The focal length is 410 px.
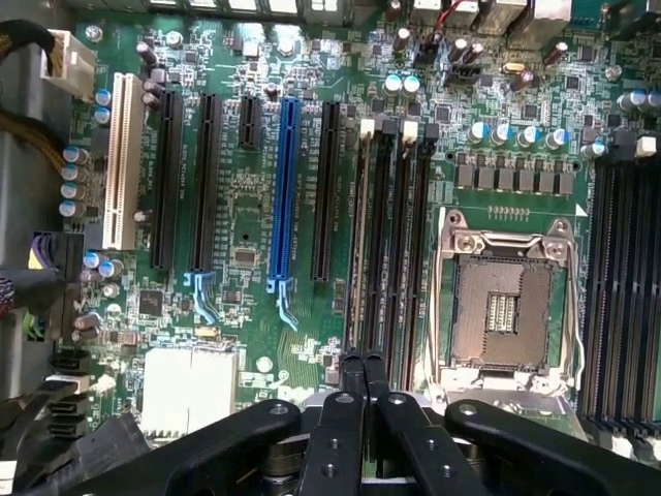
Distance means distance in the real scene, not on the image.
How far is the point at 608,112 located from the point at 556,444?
19.7 cm

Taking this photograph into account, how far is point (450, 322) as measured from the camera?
0.21m

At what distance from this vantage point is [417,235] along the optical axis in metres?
0.21

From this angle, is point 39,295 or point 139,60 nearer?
point 39,295

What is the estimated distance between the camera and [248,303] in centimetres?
21.3

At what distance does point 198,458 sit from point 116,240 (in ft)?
0.48

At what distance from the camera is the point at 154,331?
213 millimetres

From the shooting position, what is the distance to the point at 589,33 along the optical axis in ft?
0.69

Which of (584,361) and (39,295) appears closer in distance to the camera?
(39,295)

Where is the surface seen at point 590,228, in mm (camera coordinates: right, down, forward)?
(137, -13, 212)

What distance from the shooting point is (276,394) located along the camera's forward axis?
213 mm

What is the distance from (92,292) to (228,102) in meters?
0.12

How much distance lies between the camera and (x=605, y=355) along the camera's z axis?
0.690ft

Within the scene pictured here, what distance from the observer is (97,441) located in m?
0.16

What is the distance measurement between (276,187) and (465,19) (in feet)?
0.42

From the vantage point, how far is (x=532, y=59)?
0.21 meters

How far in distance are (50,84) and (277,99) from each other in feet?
0.37

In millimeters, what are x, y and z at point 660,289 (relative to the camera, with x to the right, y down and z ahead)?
(173, 19, 210)

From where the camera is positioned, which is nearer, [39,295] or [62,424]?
[39,295]

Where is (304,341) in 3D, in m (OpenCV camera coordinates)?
(-0.013, 0.046, 0.213)

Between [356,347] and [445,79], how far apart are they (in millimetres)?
146
